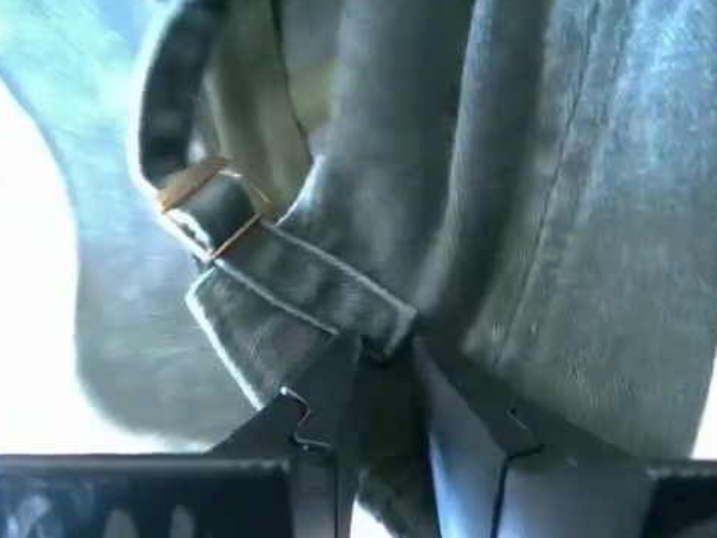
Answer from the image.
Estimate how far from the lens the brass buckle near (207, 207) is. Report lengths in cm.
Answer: 14.5 centimeters.
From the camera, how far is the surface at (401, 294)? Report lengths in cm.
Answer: 13.0 centimeters.
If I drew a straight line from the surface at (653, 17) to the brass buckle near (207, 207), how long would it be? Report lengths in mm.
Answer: 119 millimeters.
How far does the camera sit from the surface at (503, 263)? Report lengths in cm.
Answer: 12.4 centimeters.
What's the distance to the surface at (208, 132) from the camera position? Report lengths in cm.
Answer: 15.2 centimeters.
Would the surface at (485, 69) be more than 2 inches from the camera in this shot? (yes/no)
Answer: Yes.
